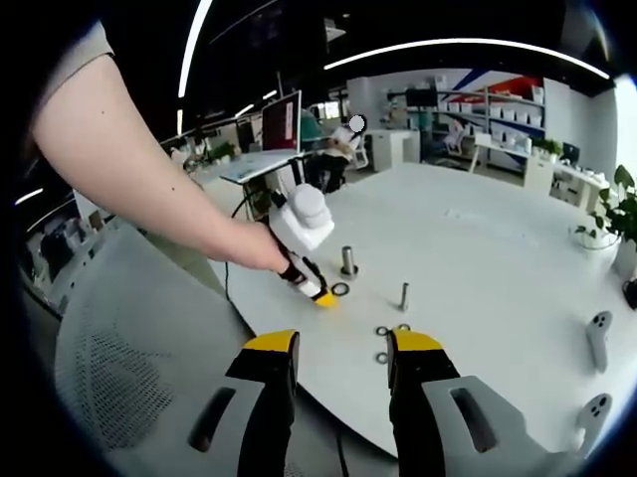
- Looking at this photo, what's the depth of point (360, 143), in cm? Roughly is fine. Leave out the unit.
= 270
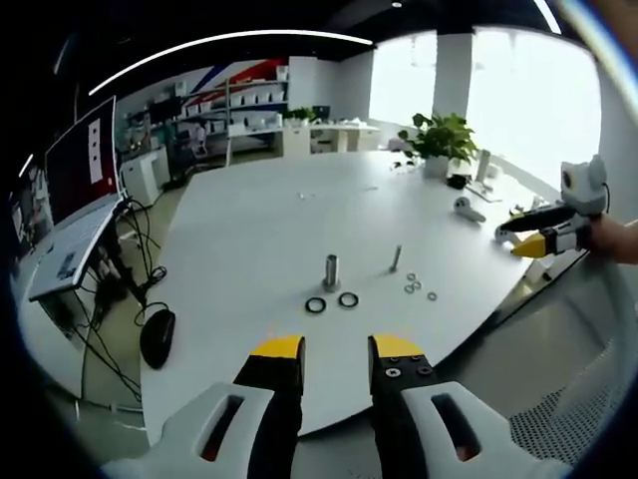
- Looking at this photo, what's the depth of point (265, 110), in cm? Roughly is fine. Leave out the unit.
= 403
